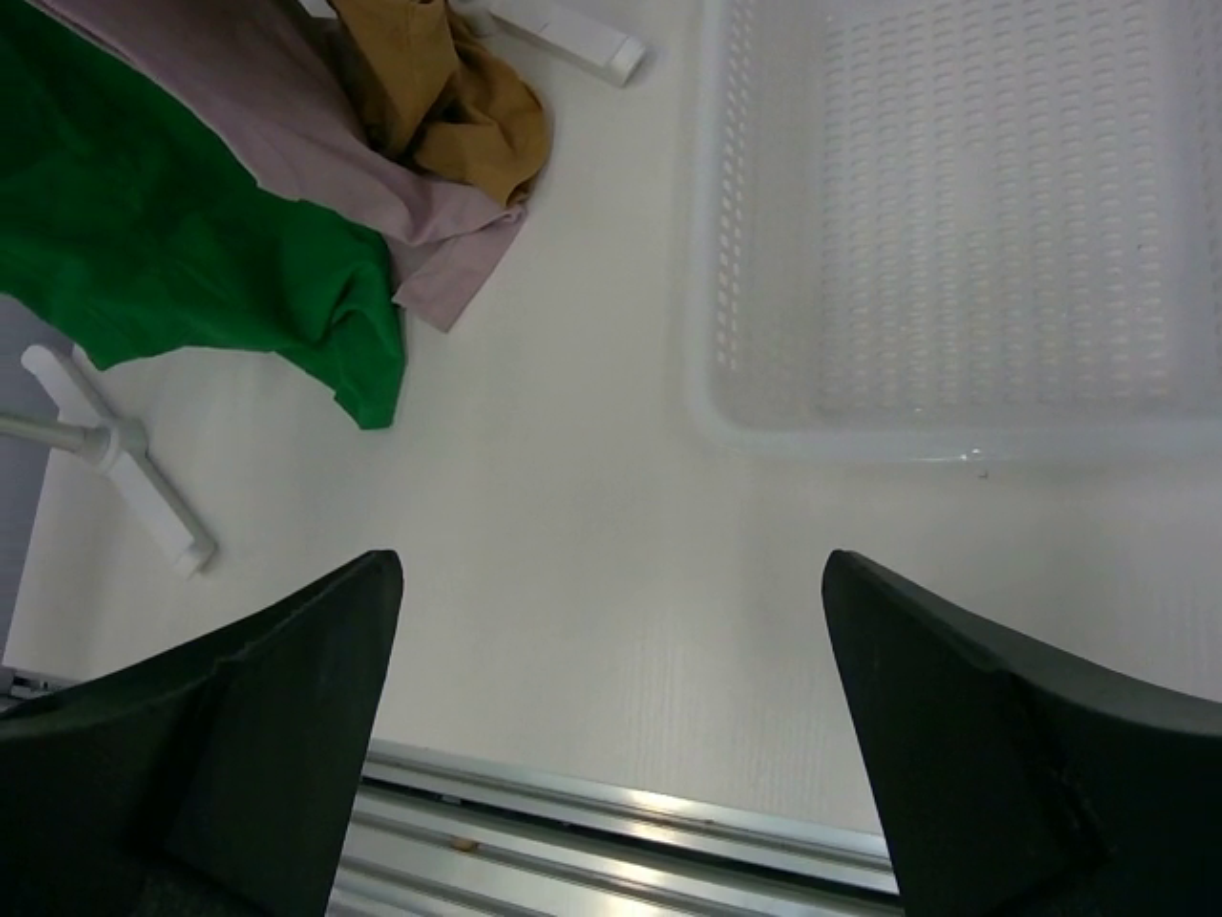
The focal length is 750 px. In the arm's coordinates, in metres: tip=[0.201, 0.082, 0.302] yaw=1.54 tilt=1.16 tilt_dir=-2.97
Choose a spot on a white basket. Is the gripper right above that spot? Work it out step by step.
White basket: pixel (957, 247)
Where the gripper would land: (844, 621)
Offset right in the picture ≈ 0.080 m
Offset up in the picture ≈ 0.204 m
Picture right, in the arm's axes = (cos(yaw), sin(yaw)) = (cos(1.54), sin(1.54)) = (0.031, 1.000)
Picture up, in the arm's axes = (-sin(yaw), cos(yaw)) = (-1.000, 0.031)
Move = offset right × picture right + offset up × picture up = 0.080 × (0.031, 1.000) + 0.204 × (-1.000, 0.031) = (-0.202, 0.086) m
Goal = tip + move = (0.201, 0.082) + (-0.202, 0.086) = (-0.001, 0.168) m
Distance to move = √((-0.202)² + 0.086²) = 0.220 m
Lined up (within 0.02 m)? 0.220 ≥ 0.02, so no
